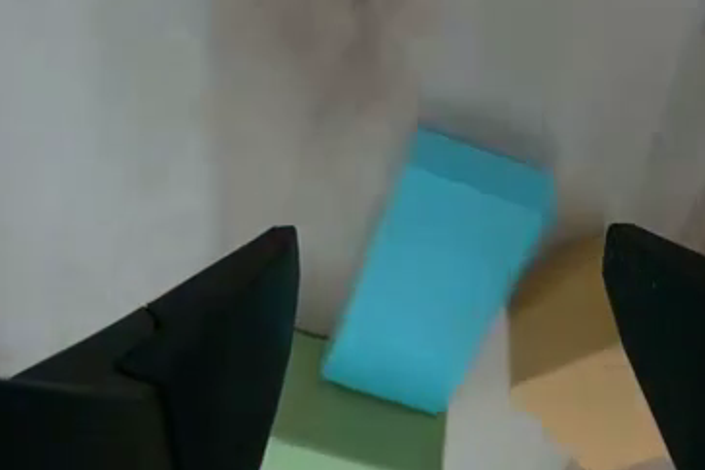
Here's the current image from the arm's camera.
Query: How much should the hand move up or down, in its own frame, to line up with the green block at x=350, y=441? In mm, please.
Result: down: 49 mm
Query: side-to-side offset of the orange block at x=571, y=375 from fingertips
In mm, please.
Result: right: 22 mm
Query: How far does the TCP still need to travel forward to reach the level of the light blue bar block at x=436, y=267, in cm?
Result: ~0.9 cm
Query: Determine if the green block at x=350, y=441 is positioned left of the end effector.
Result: yes
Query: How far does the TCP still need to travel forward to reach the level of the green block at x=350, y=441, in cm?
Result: ~0.8 cm
